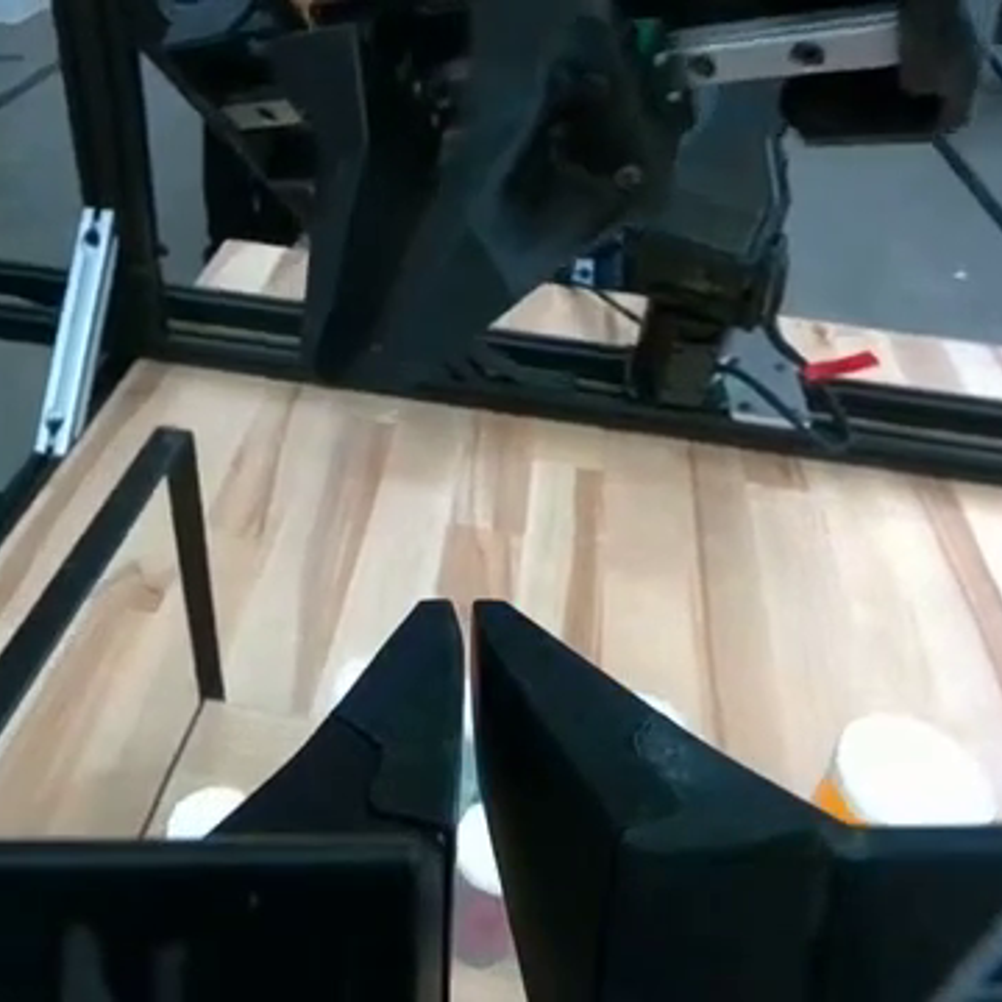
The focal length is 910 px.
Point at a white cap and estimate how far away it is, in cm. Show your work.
Location: (914, 780)
Endpoints: (836, 769), (981, 769)
Apparent span = 981 - 836 = 145 px
True span ≈ 4.5 cm
Distance from the camera = focal length * true span / apparent span = 910 * 4.5 / 145 = 28.2 cm
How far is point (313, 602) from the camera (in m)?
0.464
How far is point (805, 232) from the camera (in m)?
2.746
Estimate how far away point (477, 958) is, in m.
0.291
